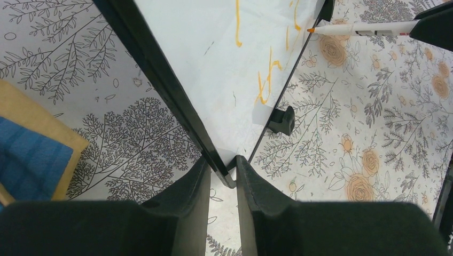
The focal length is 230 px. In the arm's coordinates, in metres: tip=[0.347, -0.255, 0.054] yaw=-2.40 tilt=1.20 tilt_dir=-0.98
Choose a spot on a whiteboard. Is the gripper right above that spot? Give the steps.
Whiteboard: pixel (232, 41)
Going straight down, the gripper lands at: (224, 159)
Gap right in the image ≈ -0.025 m (measured in the arm's xy plane; from this camera angle, the point appears right of the landing spot)
Gap up in the image ≈ 0.031 m
Image right, in the arm's axes = (cos(yaw), sin(yaw)) = (cos(-2.40), sin(-2.40)) = (-0.737, -0.675)
Image up, in the arm's axes = (-sin(yaw), cos(yaw)) = (0.675, -0.737)
Move = gap right · image right + gap up · image up = -0.025 · (-0.737, -0.675) + 0.031 · (0.675, -0.737) = (0.039, -0.006) m
Target = tip + move = (0.347, -0.255) + (0.039, -0.006) = (0.386, -0.261) m
Distance to move = √(0.039² + (-0.006)²) = 0.039 m
Lined up (within 0.02 m)? 0.039 ≥ 0.02, so no
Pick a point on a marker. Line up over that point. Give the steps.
Marker: pixel (389, 29)
Going straight down, the gripper lands at: (224, 159)
Gap right in the image ≈ 0.109 m
Gap up in the image ≈ 0.097 m
Image right, in the arm's axes = (cos(yaw), sin(yaw)) = (cos(-2.40), sin(-2.40)) = (-0.737, -0.675)
Image up, in the arm's axes = (-sin(yaw), cos(yaw)) = (0.675, -0.737)
Move = gap right · image right + gap up · image up = 0.109 · (-0.737, -0.675) + 0.097 · (0.675, -0.737) = (-0.015, -0.145) m
Target = tip + move = (0.347, -0.255) + (-0.015, -0.145) = (0.332, -0.400) m
Distance to move = √((-0.015)² + (-0.145)²) = 0.146 m
Lined up before the move (within 0.02 m)? 0.146 ≥ 0.02, so no
